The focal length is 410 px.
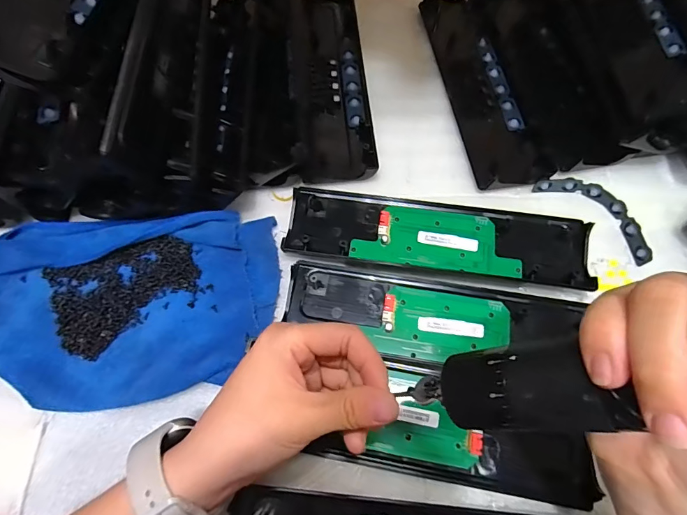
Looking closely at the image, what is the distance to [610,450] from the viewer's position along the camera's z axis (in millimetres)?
154

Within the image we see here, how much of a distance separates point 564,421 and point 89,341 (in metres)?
0.32

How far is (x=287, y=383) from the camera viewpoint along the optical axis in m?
0.22

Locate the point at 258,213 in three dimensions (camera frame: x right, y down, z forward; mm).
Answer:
(-74, -39, 359)

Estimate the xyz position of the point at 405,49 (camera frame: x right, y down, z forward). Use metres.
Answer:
(0.066, -0.220, 0.428)

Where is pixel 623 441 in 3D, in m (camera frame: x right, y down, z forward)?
(0.105, 0.069, 0.150)

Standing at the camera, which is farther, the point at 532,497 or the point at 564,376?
the point at 532,497

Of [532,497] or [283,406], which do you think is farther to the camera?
[532,497]

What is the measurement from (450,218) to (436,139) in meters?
0.09

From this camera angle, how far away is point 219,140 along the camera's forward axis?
381 mm

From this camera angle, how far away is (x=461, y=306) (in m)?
0.31

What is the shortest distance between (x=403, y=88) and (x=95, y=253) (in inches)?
12.59

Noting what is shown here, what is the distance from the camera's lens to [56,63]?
0.28 meters

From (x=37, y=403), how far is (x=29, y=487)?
5.4 centimetres

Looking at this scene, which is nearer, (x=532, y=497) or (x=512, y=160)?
(x=532, y=497)

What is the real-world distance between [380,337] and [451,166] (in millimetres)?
177

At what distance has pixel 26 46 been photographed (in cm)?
30.0

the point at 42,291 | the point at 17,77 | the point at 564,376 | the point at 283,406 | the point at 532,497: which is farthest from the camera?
the point at 42,291

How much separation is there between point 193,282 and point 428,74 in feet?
1.01

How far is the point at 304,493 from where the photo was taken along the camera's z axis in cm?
27.7

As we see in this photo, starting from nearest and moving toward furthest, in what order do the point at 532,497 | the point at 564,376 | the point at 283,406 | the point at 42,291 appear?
the point at 564,376
the point at 283,406
the point at 532,497
the point at 42,291

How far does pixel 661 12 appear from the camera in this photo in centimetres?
37.0

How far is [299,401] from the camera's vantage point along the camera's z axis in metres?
0.21
